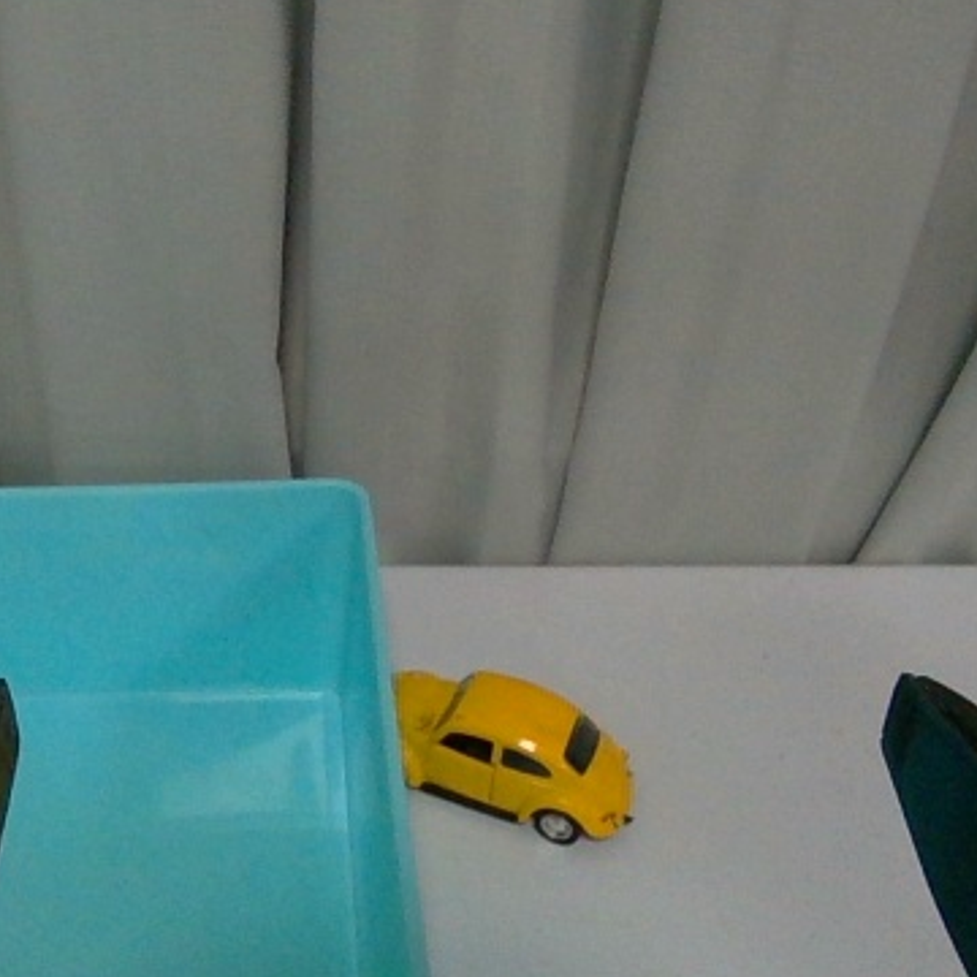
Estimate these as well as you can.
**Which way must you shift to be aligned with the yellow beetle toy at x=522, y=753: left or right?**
right

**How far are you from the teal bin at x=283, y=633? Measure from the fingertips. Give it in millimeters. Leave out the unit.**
344

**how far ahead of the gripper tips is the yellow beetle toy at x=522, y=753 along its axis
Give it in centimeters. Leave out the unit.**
20.5

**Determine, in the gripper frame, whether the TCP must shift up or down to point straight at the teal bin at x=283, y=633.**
down

